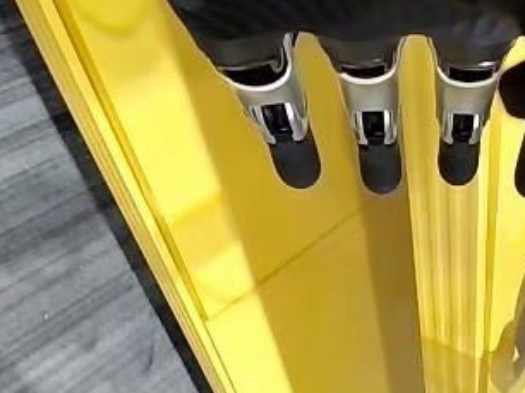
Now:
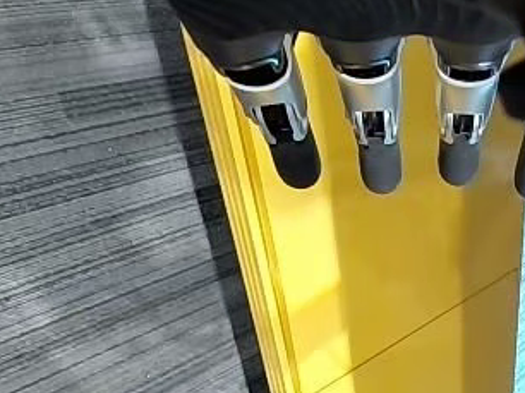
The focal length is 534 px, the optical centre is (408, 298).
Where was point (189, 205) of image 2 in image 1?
[48, 134]
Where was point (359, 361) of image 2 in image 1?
[262, 276]
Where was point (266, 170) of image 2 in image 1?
[117, 91]
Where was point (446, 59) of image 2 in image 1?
on the gripper
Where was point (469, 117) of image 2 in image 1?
on the gripper
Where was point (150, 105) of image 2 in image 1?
out of view
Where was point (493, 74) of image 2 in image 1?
on the gripper
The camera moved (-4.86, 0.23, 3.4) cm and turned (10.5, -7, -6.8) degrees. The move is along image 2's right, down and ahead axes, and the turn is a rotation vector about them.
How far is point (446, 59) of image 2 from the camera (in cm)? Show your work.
Same point in image 1: it moves with the camera, so can't triangulate
Depth by eye: about 14.2 cm
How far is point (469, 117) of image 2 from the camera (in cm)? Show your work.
Same point in image 1: it moves with the camera, so can't triangulate
Depth by eye: about 16.2 cm
